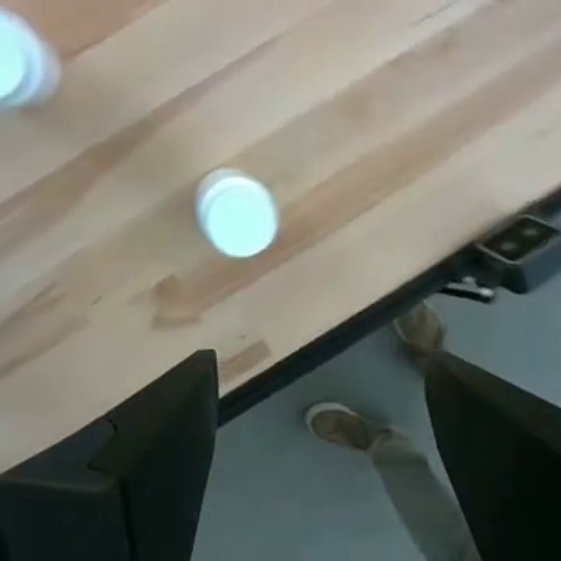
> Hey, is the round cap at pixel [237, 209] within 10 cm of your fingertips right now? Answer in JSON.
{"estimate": false}
